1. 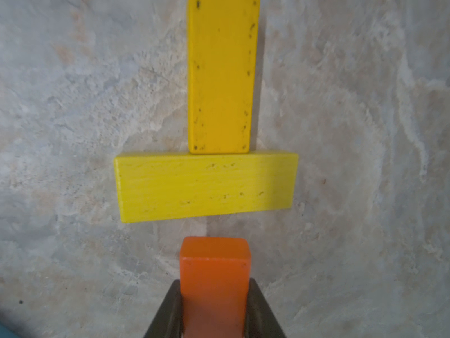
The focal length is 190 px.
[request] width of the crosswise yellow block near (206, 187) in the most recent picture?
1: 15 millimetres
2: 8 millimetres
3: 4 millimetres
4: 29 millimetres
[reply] 4
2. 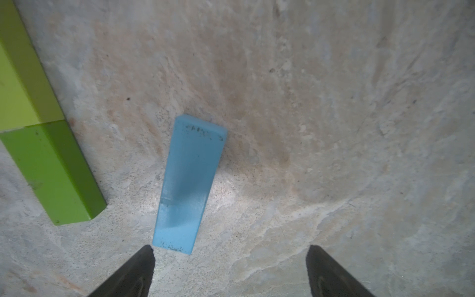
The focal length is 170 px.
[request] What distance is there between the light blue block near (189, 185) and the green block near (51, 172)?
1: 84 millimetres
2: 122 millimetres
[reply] 1
